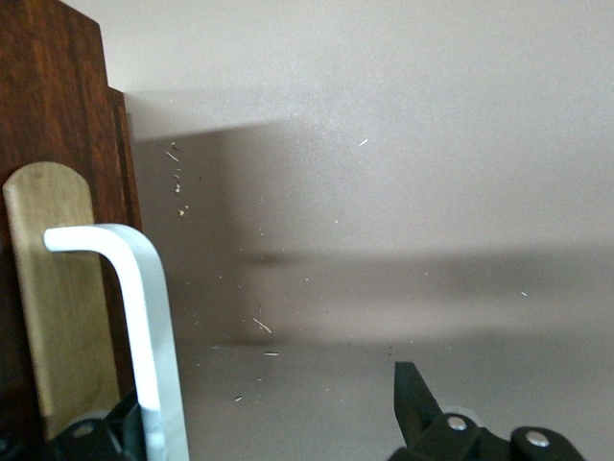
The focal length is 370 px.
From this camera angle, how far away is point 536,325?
0.239 metres

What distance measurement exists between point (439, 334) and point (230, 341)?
153 mm

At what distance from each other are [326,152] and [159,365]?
0.585 ft

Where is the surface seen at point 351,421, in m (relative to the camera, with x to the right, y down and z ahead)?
(0.031, 0.138, 0.274)

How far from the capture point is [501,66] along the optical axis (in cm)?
22.5

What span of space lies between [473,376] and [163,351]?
0.217 meters

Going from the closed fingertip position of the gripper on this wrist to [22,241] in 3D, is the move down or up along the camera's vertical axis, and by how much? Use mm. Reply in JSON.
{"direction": "up", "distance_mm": 60}

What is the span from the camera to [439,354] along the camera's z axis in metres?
0.255

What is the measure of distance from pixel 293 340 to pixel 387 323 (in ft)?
0.230

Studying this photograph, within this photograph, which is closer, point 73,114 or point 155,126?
point 73,114

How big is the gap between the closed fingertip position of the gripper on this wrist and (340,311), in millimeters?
106

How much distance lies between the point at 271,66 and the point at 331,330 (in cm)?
18.9

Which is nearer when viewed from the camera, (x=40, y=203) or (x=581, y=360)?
(x=40, y=203)

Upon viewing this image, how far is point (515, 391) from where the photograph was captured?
247 mm

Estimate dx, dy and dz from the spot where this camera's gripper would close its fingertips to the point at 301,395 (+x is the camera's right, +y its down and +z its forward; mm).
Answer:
(4, 59, 115)

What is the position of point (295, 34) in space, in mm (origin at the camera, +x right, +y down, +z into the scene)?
(-9, -134, 247)

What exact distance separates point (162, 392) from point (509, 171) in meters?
0.225

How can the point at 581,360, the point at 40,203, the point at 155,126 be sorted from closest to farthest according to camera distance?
the point at 40,203
the point at 581,360
the point at 155,126

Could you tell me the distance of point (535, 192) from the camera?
229 mm

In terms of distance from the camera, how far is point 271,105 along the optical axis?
256 millimetres

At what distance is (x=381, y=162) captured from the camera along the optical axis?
0.246 metres

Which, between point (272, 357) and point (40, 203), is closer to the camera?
point (40, 203)

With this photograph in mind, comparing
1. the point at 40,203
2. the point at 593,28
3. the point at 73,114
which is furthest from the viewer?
the point at 593,28

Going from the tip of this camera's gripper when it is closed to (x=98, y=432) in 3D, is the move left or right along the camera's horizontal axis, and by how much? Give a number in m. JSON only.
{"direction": "left", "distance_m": 0.049}

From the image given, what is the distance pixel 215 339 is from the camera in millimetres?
287

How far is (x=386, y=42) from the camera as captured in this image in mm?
236

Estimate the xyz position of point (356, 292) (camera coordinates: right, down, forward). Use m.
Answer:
(0.032, 0.040, 0.261)
